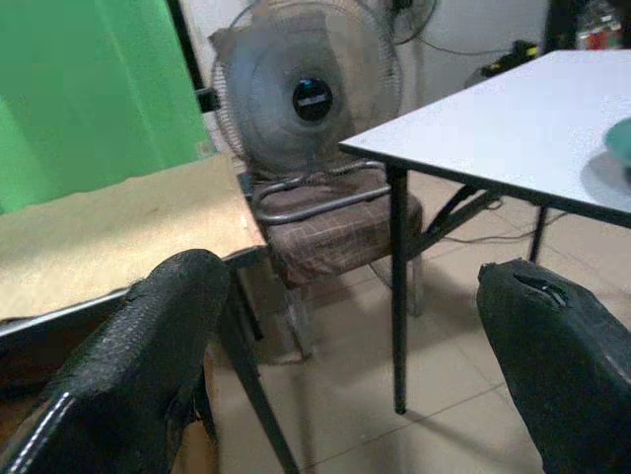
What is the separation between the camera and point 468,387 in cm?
92.1

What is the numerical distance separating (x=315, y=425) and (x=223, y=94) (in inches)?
30.32

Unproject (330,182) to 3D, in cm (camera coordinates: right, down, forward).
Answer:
(3.6, -14.9, 108.6)

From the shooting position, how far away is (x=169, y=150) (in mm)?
652

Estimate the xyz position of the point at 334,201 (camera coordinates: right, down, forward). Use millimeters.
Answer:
(42, -87, 986)

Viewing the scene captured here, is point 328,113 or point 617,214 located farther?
point 328,113

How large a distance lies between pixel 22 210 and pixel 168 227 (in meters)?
0.324

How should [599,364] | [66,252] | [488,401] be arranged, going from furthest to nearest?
1. [488,401]
2. [66,252]
3. [599,364]

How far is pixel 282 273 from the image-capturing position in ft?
3.065

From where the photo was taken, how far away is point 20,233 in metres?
0.554

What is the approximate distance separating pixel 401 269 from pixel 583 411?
2.192 feet

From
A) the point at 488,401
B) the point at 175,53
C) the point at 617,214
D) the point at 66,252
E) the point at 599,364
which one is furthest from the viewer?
the point at 488,401

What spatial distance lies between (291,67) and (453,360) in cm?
78.2

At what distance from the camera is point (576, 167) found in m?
0.423

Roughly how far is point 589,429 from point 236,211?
1.445 ft

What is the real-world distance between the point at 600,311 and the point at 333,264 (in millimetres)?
876

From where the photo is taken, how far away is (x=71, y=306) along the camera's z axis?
0.372m

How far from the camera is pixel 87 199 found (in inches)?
23.95

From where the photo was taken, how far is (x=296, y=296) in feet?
3.311

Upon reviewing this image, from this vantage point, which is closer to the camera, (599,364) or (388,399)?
(599,364)

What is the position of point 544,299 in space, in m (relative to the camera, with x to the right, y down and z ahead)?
(0.042, 0.012, 0.075)

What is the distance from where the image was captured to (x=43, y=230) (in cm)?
54.5
